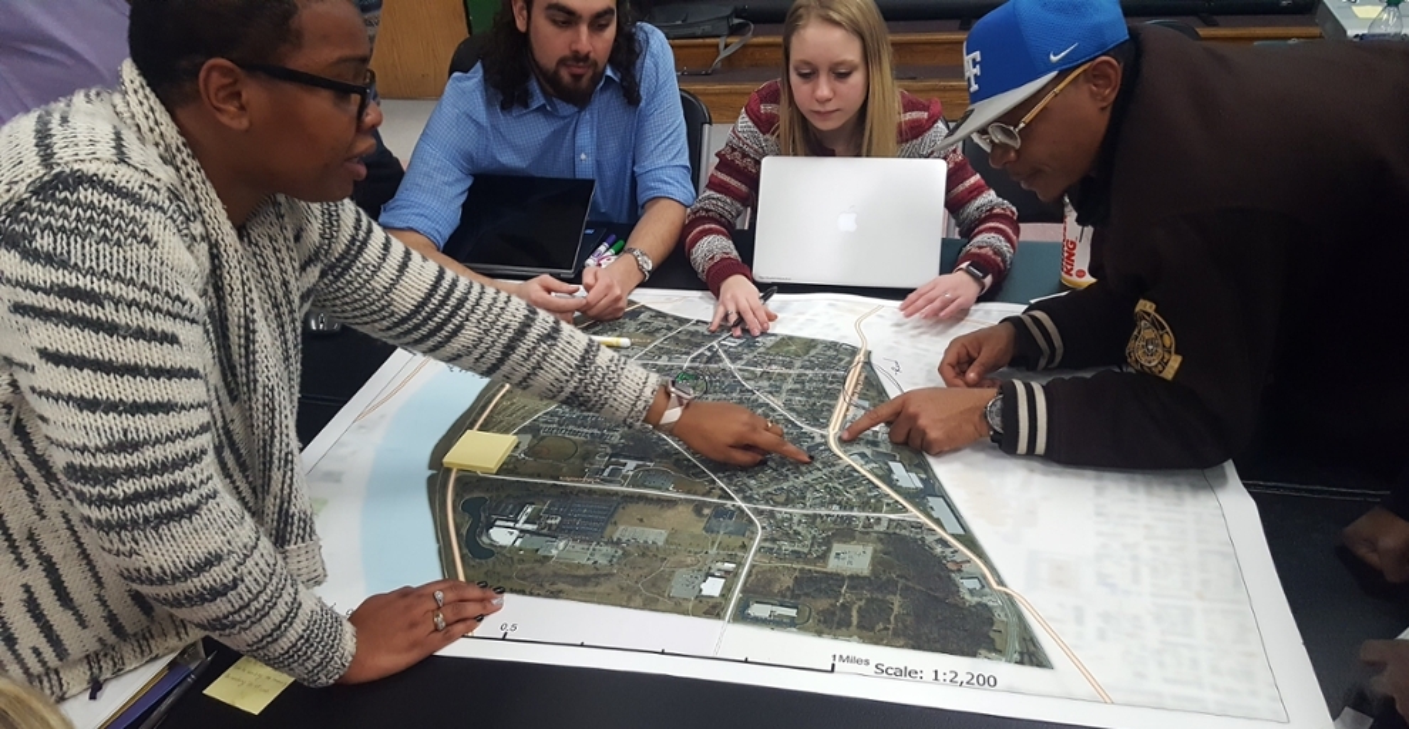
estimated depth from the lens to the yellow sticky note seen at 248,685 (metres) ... 1.1
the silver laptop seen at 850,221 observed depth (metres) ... 1.7
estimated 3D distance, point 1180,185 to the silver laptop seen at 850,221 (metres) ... 0.6
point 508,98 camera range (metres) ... 2.0
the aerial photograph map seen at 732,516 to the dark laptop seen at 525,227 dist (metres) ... 0.8
